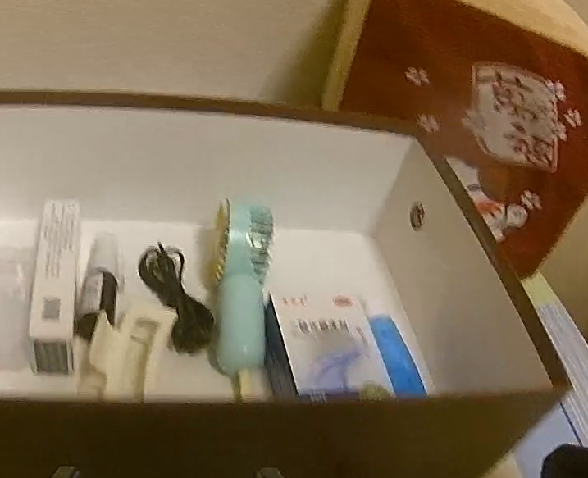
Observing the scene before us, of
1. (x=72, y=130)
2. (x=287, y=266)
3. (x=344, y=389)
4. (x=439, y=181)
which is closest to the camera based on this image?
(x=344, y=389)

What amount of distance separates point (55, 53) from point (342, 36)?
10.39 inches

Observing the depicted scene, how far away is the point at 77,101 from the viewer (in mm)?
387

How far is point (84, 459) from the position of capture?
0.244 meters

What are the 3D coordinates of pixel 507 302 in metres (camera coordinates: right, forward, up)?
(0.132, 0.359, -0.034)

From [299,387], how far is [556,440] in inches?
8.98

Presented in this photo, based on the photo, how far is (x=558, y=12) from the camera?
0.480 m

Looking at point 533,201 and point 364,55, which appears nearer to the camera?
point 364,55

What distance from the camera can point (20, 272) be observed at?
1.318 feet

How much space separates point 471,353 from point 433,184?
0.424ft

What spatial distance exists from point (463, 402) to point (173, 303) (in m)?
0.214

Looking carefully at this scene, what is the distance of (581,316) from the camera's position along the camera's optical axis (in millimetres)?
1249

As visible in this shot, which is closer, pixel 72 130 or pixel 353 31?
pixel 72 130

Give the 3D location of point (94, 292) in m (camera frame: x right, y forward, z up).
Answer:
(-0.127, 0.376, -0.033)

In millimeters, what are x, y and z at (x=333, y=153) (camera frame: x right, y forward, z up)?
(31, 466, 65)

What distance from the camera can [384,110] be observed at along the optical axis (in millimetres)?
473

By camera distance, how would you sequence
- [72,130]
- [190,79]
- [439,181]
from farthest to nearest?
1. [190,79]
2. [439,181]
3. [72,130]

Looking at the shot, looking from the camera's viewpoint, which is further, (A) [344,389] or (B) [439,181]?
(B) [439,181]

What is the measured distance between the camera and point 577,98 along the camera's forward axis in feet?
1.433

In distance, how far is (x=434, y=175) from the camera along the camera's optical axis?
448mm

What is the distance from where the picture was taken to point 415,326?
0.462 m

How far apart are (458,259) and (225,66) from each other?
1.033 feet

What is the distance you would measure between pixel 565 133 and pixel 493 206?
0.093 metres
